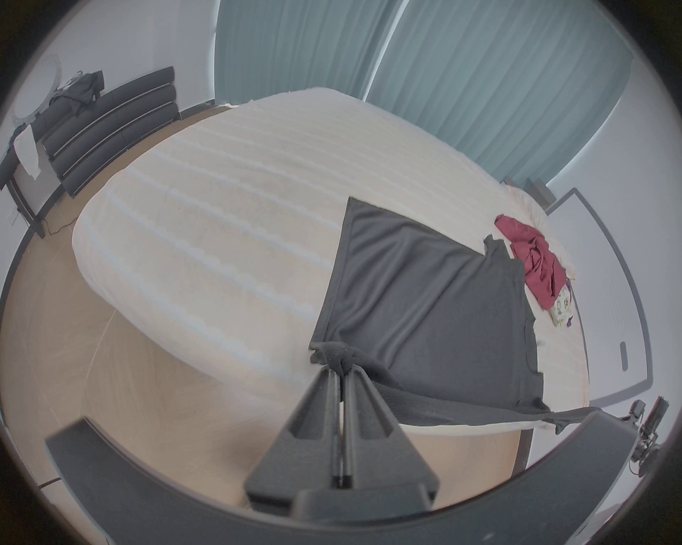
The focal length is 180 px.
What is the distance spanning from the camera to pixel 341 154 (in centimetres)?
44.9

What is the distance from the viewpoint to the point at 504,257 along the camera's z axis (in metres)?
0.445

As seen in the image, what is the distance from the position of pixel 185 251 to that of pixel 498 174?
6.994ft

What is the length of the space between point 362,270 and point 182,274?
0.255 metres

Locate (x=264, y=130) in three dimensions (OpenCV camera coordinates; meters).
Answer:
(-0.214, -0.405, 0.424)

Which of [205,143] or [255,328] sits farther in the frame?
[205,143]

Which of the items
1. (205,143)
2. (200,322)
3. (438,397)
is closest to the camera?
(200,322)

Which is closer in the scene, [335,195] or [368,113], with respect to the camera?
[335,195]

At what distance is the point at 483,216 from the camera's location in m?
0.553

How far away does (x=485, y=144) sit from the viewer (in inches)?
42.62

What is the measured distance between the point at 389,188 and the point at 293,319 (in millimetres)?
384

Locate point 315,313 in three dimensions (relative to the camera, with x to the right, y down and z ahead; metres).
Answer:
(-0.031, 0.053, 0.232)

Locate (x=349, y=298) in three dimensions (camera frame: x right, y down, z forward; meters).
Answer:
(0.013, 0.036, 0.249)

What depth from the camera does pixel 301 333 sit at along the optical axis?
21.5 cm

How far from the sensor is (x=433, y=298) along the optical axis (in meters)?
0.294

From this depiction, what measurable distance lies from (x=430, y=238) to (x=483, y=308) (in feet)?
0.617

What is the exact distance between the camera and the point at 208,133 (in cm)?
36.2

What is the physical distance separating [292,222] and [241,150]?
0.855 ft

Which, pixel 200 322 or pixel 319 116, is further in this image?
pixel 319 116

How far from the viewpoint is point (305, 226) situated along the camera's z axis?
0.294m

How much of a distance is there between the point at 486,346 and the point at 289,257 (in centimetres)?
38.9

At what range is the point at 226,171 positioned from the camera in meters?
0.307

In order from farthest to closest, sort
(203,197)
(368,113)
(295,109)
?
1. (368,113)
2. (295,109)
3. (203,197)
